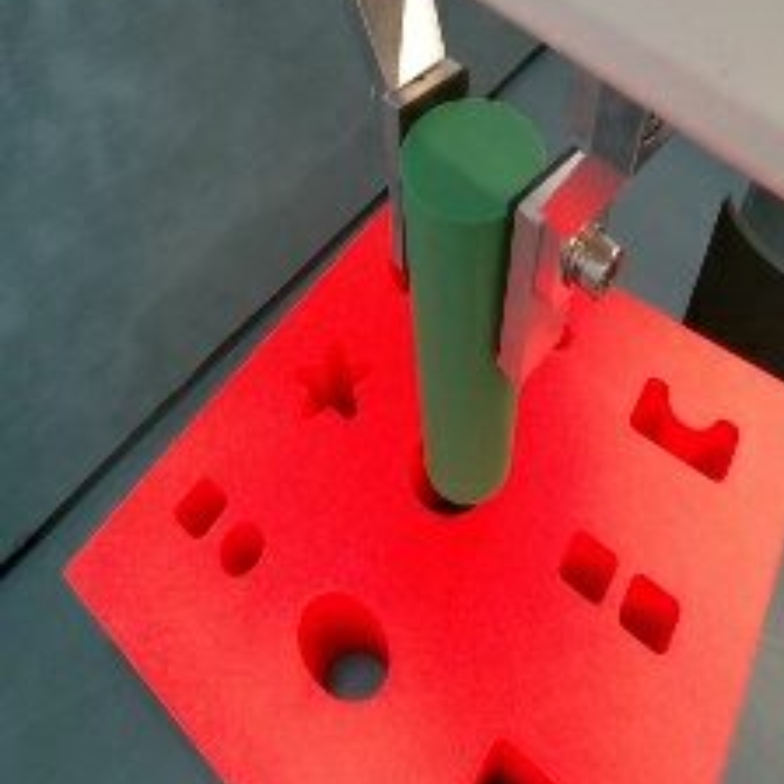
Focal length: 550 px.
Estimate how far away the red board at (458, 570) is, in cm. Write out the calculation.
Actual span ≈ 24.2 cm
Opposite edges: (151, 469), (749, 666)
Apparent span = sqrt((749 - 151)^2 + (666 - 469)^2) = 630 px
Distance from the camera = focal length * actual span / apparent span = 550 * 24.2 / 630 = 21.1 cm
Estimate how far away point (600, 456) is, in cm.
23.1
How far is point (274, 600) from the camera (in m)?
0.21
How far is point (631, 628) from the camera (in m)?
0.22
